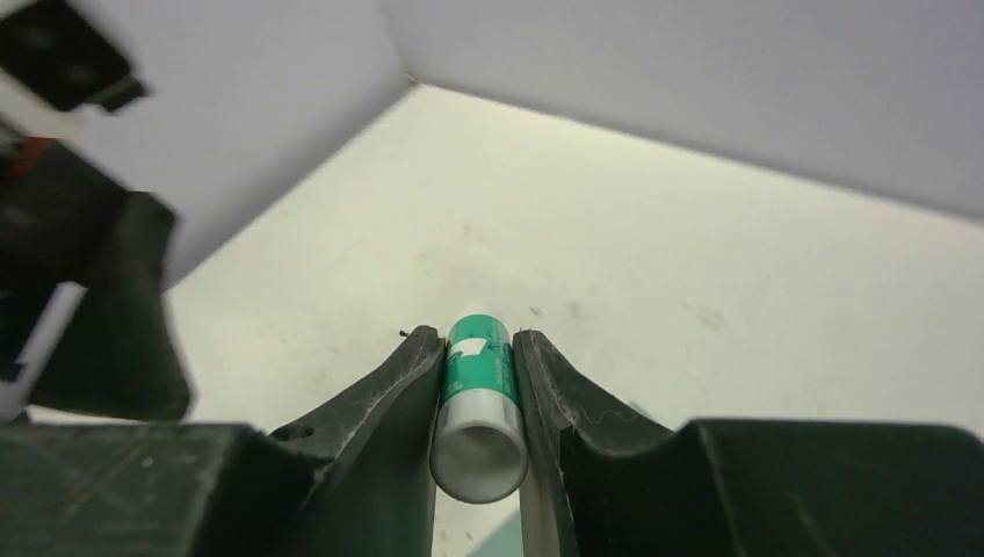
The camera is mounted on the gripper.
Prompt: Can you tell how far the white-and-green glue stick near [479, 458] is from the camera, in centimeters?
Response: 10.1 centimeters

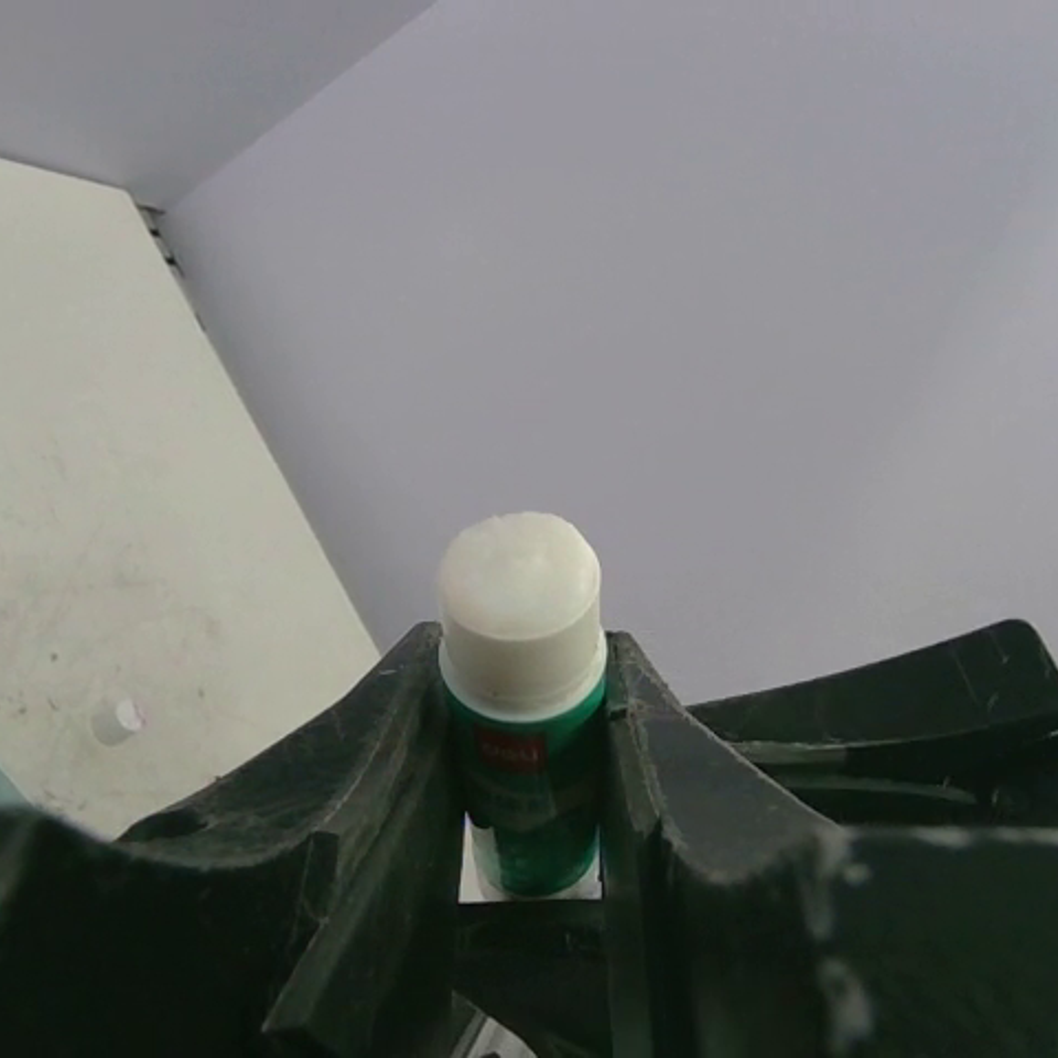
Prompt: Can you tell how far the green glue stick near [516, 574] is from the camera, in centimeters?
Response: 10.3 centimeters

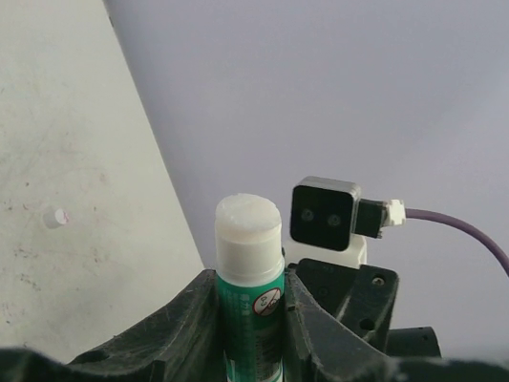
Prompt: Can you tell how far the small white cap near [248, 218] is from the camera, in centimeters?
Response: 11.1 centimeters

